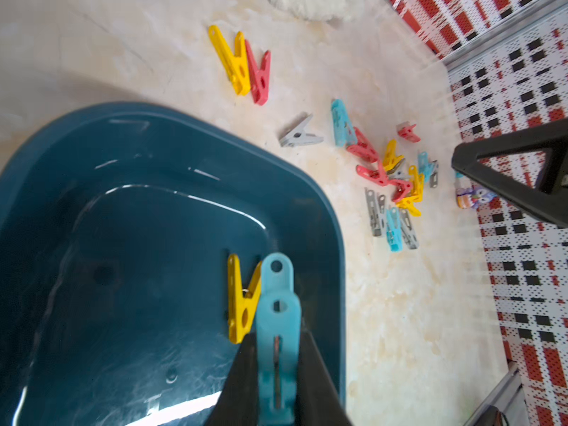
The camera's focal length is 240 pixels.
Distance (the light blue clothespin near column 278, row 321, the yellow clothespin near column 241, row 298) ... 88 mm.
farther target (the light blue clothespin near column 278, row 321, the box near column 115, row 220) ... The box.
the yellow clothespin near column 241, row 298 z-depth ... 166 mm.
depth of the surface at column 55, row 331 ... 114 mm.
